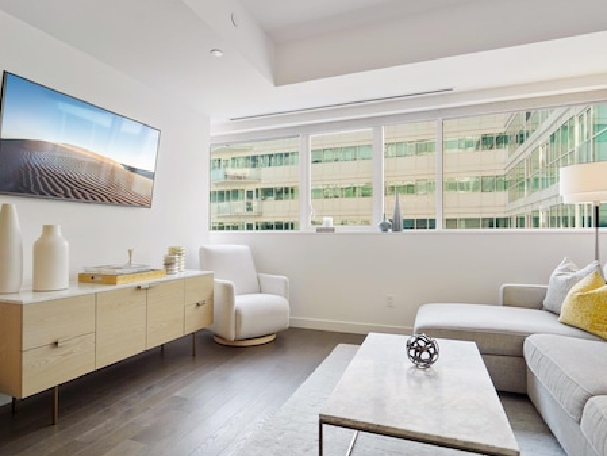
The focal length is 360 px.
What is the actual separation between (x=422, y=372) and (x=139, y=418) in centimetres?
151

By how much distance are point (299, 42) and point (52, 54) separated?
1824 millimetres

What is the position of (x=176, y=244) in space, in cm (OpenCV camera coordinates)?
(-125, 16, 356)

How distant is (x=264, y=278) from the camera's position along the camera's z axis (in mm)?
3808

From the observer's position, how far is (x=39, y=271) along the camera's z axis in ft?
6.71

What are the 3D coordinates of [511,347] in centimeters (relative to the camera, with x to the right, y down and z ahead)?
(126, 72, 221)

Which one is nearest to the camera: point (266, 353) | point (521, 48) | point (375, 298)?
point (521, 48)

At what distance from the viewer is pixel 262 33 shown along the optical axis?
9.78 ft

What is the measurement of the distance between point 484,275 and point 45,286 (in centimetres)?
339

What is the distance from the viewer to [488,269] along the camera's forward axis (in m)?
3.34

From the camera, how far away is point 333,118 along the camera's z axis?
152 inches

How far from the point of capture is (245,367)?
2.75 metres

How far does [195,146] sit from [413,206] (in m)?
2.37

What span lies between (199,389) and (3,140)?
6.14 ft

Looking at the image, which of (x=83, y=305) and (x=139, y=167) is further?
(x=139, y=167)

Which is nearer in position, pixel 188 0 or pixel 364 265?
pixel 188 0

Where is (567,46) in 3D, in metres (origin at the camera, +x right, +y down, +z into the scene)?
(1.84, -1.26, 2.58)

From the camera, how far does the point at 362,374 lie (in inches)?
61.2

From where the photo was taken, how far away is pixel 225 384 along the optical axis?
242 cm

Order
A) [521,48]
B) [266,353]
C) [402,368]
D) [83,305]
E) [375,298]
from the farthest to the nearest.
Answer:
[375,298]
[266,353]
[521,48]
[83,305]
[402,368]

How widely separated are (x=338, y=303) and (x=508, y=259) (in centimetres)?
165

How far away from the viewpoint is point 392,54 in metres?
2.83

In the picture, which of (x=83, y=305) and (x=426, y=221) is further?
(x=426, y=221)
